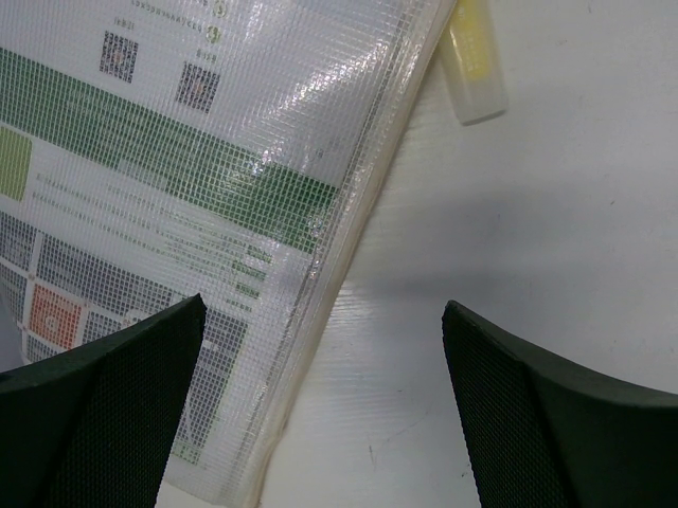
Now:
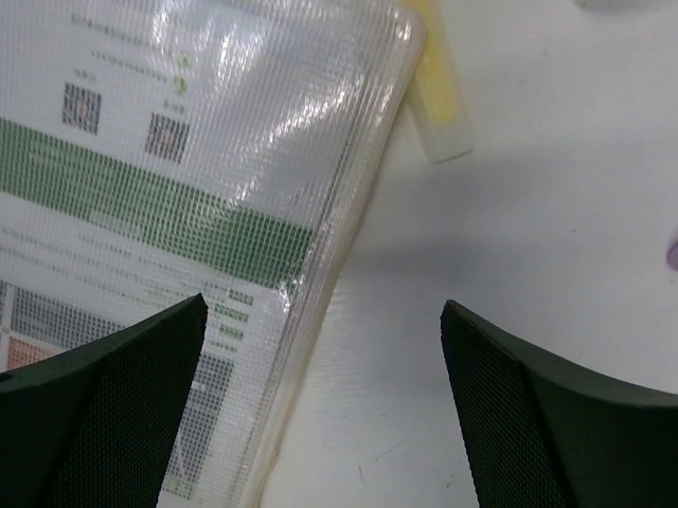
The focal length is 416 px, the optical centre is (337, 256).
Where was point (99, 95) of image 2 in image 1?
[135, 44]
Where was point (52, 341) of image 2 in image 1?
[73, 290]
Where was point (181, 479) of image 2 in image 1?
[187, 443]
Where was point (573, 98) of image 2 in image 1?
[617, 58]
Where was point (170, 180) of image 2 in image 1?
[197, 130]
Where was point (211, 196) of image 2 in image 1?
[235, 147]
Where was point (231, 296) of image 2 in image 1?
[249, 253]
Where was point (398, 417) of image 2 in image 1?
[414, 394]
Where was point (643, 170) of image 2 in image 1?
out of view
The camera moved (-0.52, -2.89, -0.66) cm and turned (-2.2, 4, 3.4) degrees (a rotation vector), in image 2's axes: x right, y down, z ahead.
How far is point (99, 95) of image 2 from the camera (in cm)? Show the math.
In image 1: (135, 44)
Lens distortion: small
With the camera's turn undone = (135, 44) rotated by (2.2, -4, -3.4) degrees = (79, 29)
Disparity in y = 29 − 95 = -66 px
Pixels from centre = 29 − 256 = -227 px
Depth = (focal length × move down − pixels from centre × move ahead) ÷ disparity = (416 × (-2.89) − (-227) × (-0.66)) ÷ (-66) = (-1202.24 − 149.82) ÷ (-66) = -1352.06 ÷ (-66) = 20.5 cm
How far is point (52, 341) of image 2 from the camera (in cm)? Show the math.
In image 1: (73, 290)
Lens distortion: small
With the camera's turn undone = (73, 290) rotated by (2.2, -4, -3.4) degrees = (33, 292)
Disparity in y = 292 − 341 = -49 px
Pixels from centre = 292 − 256 = 36 px
Depth = (focal length × move down − pixels from centre × move ahead) ÷ disparity = (416 × (-2.89) − 36 × (-0.66)) ÷ (-49) = (-1202.24 − (-23.76)) ÷ (-49) = -1178.48 ÷ (-49) = 24.1 cm
